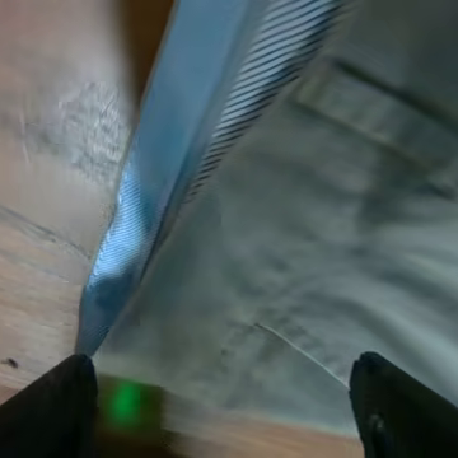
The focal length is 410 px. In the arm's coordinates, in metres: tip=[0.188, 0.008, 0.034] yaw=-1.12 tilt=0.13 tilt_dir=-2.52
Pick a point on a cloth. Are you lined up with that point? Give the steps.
Cloth: at (401, 229)
Where the gripper would land: (218, 250)
Gap right in the picture: about 0.059 m
Gap up in the picture: about 0.009 m
Picture right, in the arm's axes = (cos(yaw), sin(yaw)) = (cos(-1.12), sin(-1.12)) = (0.436, -0.900)
Picture up, in the arm's axes = (-sin(yaw), cos(yaw)) = (0.900, 0.436)
Move = gap right * picture right + gap up * picture up = 0.059 * (0.436, -0.900) + 0.009 * (0.900, 0.436) = (0.034, -0.049) m
Goal = tip + move = (0.188, 0.008) + (0.034, -0.049) = (0.222, -0.041) m
Length of the move = sqrt(0.034^2 + (-0.049)^2) = 0.060 m
Lined up (within 0.02 m)? 0.060 >= 0.02, so no
